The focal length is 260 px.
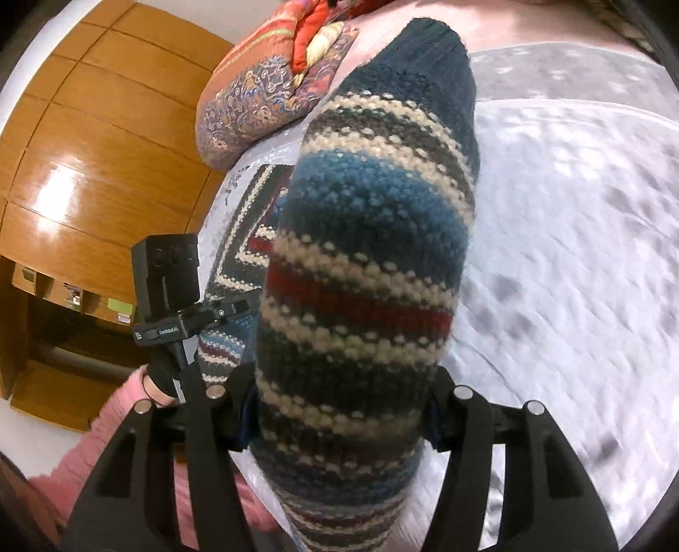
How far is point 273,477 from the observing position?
77mm

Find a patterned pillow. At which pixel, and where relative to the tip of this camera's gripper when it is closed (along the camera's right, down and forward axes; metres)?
[263, 98], offset (-0.168, -0.430, 0.323)

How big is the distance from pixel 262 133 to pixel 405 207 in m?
0.669

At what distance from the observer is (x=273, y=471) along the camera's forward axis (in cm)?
7.6

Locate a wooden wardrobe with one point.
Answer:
(85, 149)

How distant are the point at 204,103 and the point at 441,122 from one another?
761 mm

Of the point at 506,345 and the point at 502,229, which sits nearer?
the point at 506,345

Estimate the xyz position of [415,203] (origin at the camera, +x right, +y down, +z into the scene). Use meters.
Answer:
(0.022, -0.022, 0.071)

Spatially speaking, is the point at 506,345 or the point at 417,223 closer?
the point at 417,223

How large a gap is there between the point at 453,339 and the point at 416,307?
0.552 feet

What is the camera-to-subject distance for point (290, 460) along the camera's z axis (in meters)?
0.072

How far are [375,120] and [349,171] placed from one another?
22 millimetres

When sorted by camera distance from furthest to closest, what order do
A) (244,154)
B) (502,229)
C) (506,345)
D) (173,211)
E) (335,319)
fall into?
(173,211) → (244,154) → (502,229) → (506,345) → (335,319)

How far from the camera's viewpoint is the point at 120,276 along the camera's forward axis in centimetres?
127.5

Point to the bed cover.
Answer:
(573, 255)

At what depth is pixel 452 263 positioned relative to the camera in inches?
3.15

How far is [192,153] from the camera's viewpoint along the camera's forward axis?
1.387 m

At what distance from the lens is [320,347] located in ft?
0.231

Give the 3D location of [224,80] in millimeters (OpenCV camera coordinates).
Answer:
(-292, -500, 468)

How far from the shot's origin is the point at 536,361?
0.160 meters
